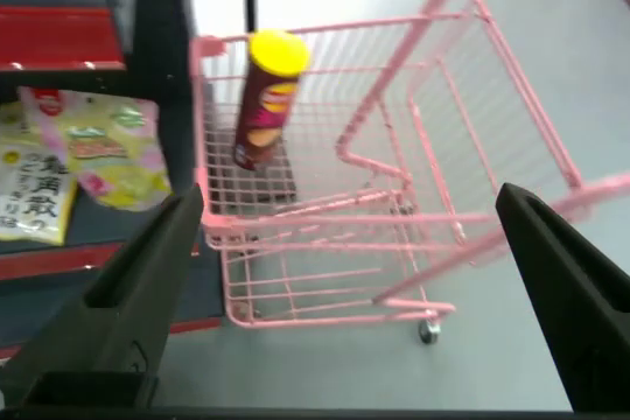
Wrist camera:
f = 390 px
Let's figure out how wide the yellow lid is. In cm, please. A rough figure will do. 7 cm
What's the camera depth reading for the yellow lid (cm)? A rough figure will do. 43 cm
